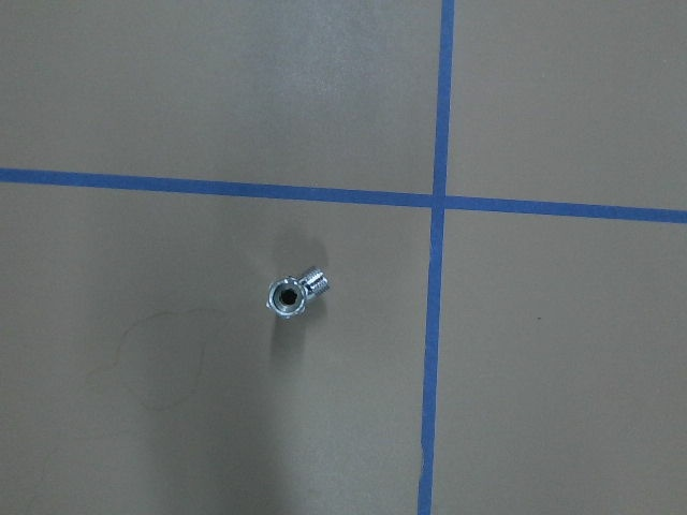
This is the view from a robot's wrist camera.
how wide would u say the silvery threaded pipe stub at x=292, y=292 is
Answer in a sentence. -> The physical width of the silvery threaded pipe stub at x=292, y=292 comes out to 24 millimetres.
